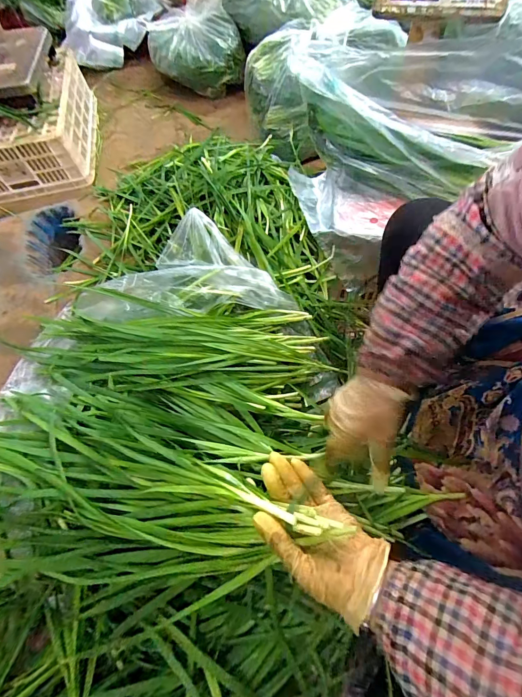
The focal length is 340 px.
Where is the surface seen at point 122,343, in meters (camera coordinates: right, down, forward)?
(-0.236, -0.013, 0.602)

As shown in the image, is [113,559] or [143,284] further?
[143,284]

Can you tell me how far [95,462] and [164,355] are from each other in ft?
0.612

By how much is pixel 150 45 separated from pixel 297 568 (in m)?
1.843

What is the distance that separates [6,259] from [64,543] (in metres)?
0.703

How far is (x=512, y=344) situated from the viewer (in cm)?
37.7

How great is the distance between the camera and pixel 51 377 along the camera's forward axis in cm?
58.1

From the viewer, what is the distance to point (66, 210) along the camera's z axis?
0.902 metres

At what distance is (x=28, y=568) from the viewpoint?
452 millimetres

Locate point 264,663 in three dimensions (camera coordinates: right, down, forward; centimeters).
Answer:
(0.5, 36.5, 43.6)

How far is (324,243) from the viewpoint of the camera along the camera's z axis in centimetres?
64.3

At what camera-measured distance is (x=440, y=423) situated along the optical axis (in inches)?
16.31

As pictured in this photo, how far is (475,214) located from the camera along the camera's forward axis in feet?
0.926

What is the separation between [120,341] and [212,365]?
0.558 ft

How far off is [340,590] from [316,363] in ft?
1.123

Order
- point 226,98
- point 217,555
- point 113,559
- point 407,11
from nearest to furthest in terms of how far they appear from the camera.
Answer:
1. point 217,555
2. point 113,559
3. point 407,11
4. point 226,98

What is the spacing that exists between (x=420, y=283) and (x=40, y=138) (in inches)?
47.15

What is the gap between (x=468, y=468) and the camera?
15.76 inches

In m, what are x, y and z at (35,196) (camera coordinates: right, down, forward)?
(-0.756, -0.518, 1.146)

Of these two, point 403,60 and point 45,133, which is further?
point 45,133

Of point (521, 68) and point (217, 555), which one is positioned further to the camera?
point (521, 68)

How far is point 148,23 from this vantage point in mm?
1348

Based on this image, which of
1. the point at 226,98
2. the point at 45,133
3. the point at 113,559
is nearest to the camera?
the point at 113,559
